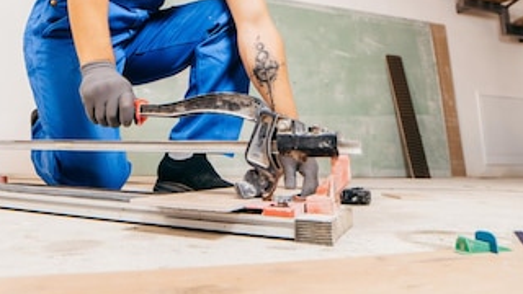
the black shoe observed depth: 103.9 cm
